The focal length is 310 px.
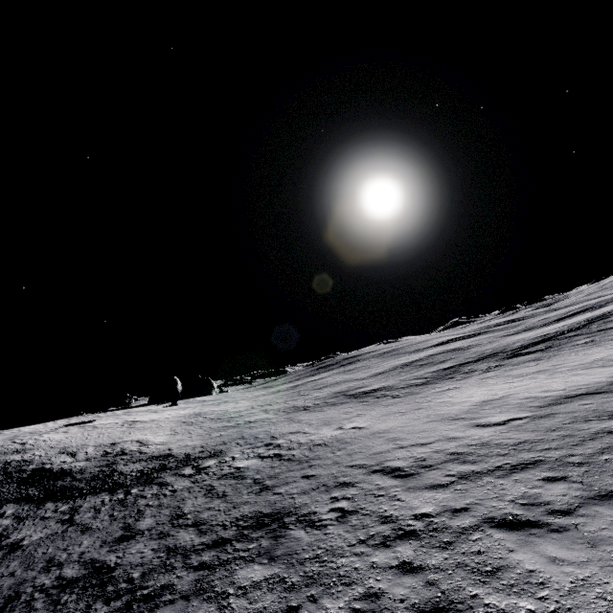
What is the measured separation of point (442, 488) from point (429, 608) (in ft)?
12.7

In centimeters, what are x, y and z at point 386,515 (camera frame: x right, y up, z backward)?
(204, -533, -780)

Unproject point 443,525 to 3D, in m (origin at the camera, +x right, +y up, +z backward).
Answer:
(3.00, -4.78, -6.69)

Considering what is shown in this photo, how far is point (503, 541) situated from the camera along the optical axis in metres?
5.68

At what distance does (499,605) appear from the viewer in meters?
4.48

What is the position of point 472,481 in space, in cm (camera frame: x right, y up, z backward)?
(441, -463, -812)

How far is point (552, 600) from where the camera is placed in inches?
169

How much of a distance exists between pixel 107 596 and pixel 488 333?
60.9 metres

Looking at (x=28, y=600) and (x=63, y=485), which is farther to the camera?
(x=63, y=485)

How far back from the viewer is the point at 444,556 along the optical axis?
579 centimetres

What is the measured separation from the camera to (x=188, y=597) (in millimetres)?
7176

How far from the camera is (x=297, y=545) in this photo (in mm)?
7801

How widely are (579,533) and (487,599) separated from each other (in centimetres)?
217

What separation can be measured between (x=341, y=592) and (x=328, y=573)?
71cm

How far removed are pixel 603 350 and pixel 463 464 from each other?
16.2 metres

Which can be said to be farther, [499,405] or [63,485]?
[63,485]

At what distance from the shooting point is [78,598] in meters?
8.79

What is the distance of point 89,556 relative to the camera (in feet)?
36.8

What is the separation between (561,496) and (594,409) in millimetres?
5946

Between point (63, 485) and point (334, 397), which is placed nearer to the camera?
point (63, 485)

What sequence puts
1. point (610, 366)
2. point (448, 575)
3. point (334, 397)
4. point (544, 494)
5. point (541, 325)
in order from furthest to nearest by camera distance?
point (541, 325) > point (334, 397) > point (610, 366) > point (544, 494) > point (448, 575)

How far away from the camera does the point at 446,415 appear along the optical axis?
1516 cm

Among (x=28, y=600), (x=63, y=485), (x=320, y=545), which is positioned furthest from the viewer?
(x=63, y=485)
